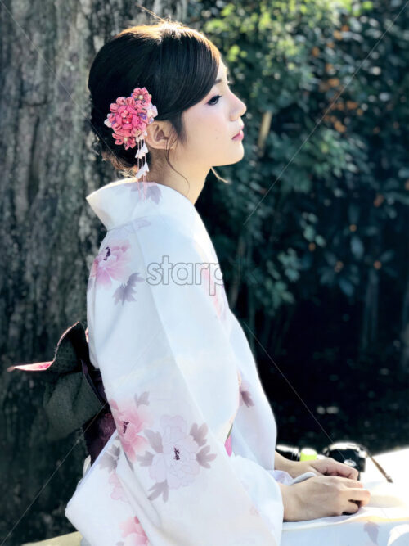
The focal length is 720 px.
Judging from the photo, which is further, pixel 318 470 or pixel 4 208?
pixel 4 208

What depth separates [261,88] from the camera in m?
3.67

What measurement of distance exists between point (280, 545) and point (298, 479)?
20 cm

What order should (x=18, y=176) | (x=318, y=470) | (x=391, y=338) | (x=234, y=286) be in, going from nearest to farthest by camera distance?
1. (x=318, y=470)
2. (x=18, y=176)
3. (x=234, y=286)
4. (x=391, y=338)

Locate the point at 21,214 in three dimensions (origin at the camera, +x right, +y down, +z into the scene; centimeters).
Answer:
(-57, -18, 223)

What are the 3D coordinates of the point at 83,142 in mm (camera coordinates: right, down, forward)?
(-379, -408, 2242)

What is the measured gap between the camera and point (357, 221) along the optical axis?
4.43 m

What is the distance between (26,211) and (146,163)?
0.78 m

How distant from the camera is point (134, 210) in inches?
59.7

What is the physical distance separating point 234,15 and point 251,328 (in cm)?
170

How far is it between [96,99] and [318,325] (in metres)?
3.59

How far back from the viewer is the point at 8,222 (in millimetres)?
2229

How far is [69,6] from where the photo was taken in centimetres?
217

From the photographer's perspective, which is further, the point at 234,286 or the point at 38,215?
the point at 234,286

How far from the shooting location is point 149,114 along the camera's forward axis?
1.51m

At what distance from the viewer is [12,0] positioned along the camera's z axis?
2162 mm

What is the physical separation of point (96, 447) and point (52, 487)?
856 mm

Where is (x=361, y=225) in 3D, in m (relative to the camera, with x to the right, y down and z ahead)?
(0.99, -0.30, 4.50)

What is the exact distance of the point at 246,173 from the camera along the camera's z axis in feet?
11.9

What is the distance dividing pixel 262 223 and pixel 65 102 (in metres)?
2.16

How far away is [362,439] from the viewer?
3.63 meters

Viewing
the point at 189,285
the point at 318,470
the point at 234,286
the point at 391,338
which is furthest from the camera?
the point at 391,338

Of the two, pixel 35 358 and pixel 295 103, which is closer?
pixel 35 358
